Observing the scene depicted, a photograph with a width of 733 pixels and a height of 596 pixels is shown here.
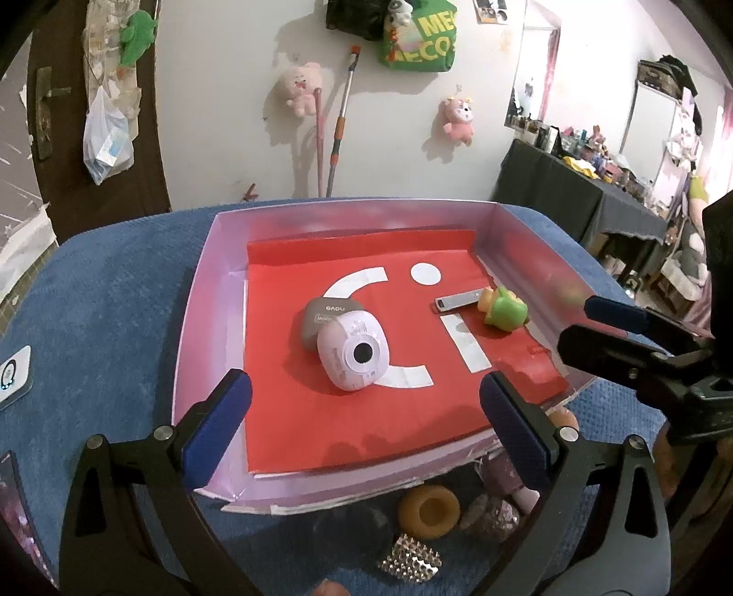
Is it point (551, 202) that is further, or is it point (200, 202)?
point (200, 202)

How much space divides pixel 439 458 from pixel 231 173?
1388mm

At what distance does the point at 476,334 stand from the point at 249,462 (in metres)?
0.206

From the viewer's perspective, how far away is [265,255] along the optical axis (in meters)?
0.263

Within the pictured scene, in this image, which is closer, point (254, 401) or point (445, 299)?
point (254, 401)

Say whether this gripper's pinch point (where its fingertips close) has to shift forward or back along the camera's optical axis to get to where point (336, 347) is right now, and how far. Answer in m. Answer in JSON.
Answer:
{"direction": "forward", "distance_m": 0.040}

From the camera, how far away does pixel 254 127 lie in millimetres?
1035

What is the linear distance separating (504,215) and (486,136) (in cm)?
130.6

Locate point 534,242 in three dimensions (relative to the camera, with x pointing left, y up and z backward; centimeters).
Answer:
(-18.1, 5.4, -25.9)

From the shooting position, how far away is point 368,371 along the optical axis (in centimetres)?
17.8

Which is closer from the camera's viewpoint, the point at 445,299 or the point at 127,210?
the point at 445,299

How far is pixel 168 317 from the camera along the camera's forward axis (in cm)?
21.4

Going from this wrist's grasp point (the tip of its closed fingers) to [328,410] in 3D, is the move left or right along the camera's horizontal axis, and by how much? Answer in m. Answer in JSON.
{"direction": "left", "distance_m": 0.023}

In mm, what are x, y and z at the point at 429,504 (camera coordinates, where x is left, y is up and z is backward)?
(-37, -118, -123)

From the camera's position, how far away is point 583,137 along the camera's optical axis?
1.160 m

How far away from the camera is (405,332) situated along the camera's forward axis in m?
0.234

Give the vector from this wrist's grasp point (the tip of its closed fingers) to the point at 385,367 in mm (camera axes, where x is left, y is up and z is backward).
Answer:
(-15, -16, -58)

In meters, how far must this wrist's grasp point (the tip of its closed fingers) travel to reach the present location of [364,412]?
0.063

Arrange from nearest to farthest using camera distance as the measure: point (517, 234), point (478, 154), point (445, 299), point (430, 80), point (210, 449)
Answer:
point (210, 449) < point (445, 299) < point (517, 234) < point (430, 80) < point (478, 154)

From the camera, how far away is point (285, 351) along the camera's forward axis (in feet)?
0.675

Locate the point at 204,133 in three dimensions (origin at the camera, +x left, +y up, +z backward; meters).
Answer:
(0.722, 0.723, -0.978)

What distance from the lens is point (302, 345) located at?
21.2 cm

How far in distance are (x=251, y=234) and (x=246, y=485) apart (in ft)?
0.684

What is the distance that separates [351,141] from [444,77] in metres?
0.560

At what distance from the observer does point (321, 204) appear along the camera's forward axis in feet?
0.820

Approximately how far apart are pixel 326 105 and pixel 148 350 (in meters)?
1.211

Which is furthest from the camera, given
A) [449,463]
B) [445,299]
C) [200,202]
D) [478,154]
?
[478,154]
